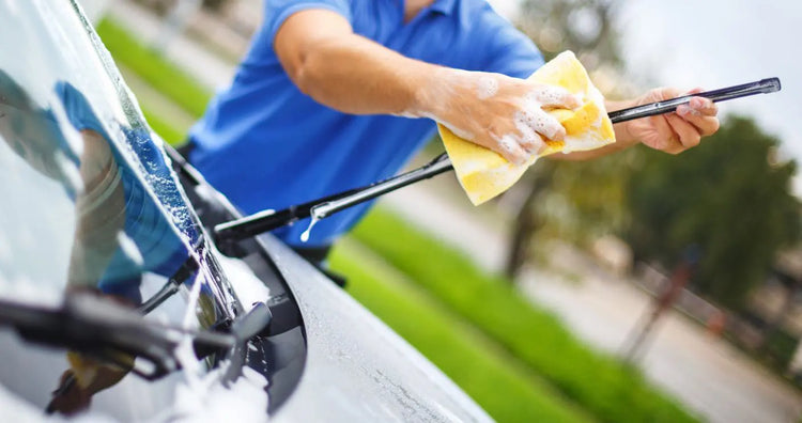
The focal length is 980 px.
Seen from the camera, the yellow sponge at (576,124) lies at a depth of 104 centimetres.
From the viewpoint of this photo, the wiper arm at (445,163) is 114 centimetres away.
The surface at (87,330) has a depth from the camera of 78 centimetres.
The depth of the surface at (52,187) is 91 centimetres.
